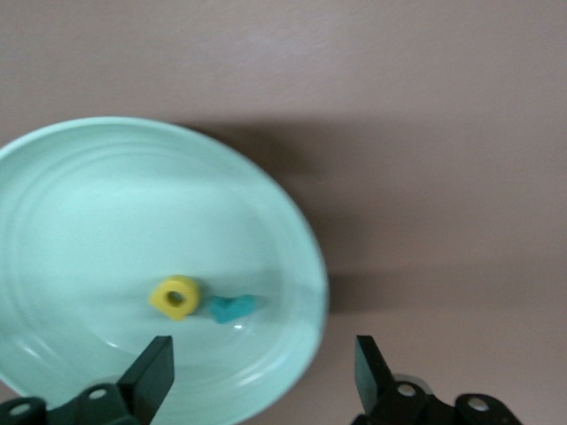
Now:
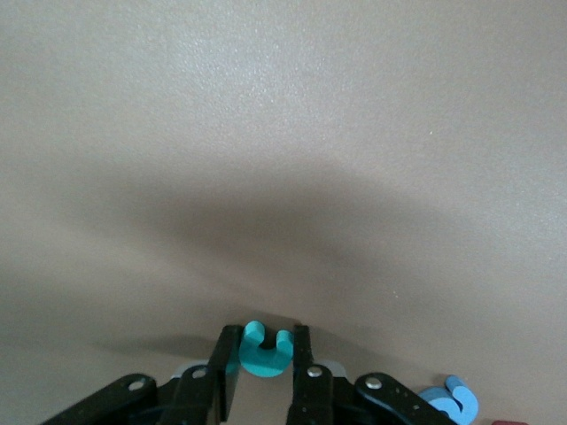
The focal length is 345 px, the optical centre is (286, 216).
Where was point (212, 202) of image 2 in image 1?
out of view
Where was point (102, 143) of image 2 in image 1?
out of view
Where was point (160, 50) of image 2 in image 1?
out of view
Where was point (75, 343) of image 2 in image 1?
out of view
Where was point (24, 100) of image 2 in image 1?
out of view
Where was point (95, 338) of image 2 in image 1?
out of view
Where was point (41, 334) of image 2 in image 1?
out of view
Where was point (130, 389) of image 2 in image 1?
on the gripper
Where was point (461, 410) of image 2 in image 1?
out of view
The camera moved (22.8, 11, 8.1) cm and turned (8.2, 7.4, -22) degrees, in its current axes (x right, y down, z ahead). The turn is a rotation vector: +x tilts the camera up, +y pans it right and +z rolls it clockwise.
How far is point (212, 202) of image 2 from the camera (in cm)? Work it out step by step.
Same point in image 1: out of view, so can't triangulate
Depth by eye ~ 14.3 cm
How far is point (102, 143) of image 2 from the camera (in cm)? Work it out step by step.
Same point in image 1: out of view, so can't triangulate
Depth by eye ~ 13.6 cm
